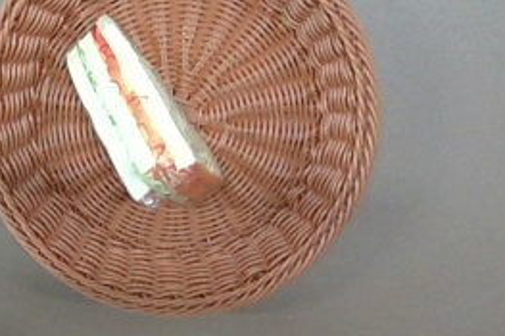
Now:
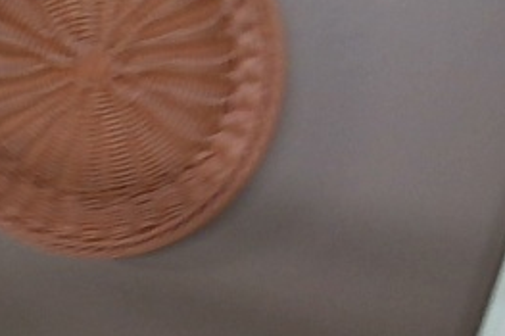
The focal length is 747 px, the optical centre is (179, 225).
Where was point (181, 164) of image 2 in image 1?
[275, 203]
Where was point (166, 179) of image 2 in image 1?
[261, 221]
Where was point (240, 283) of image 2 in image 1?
[345, 312]
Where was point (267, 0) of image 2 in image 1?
[356, 29]
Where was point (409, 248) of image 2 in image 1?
out of view
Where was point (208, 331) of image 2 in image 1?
out of view
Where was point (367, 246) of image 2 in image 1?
[468, 256]
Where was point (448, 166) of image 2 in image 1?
out of view
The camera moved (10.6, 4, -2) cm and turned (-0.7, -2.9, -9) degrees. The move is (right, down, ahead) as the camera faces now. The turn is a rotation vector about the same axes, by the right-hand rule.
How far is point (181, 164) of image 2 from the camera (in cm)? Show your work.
In image 1: (275, 203)
Lens distortion: small
Corrected for the turn = (275, 203) rotated by (0.7, 2.9, 9) degrees = (317, 212)
Parallax in x = 317 - 181 = 136 px
Pixels from centre = 317 - 179 = 138 px
Depth = (focal length · move right - pixels from centre · move ahead) / parallax = (747 · 10.6 - 138 · (-2)) / 136 = (7918.2 - (-276)) / 136 = 8194.2 / 136 = 60.3 cm
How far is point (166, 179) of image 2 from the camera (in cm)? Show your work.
In image 1: (261, 221)
Lens distortion: small
Corrected for the turn = (261, 221) rotated by (0.7, 2.9, 9) degrees = (300, 228)
Parallax in x = 300 - 166 = 134 px
Pixels from centre = 300 - 179 = 121 px
Depth = (focal length · move right - pixels from centre · move ahead) / parallax = (747 · 10.6 - 121 · (-2)) / 134 = (7918.2 - (-242)) / 134 = 8160.2 / 134 = 60.9 cm
